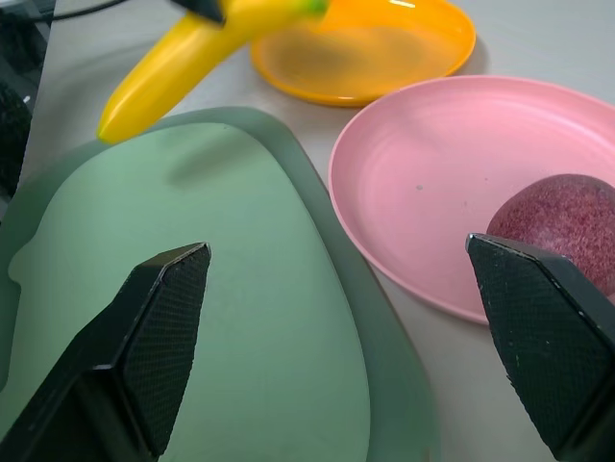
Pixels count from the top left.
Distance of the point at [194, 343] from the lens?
I'd say 0.089 m.
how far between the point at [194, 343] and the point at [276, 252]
Close to 0.128 m.
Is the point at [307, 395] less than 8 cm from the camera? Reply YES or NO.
NO
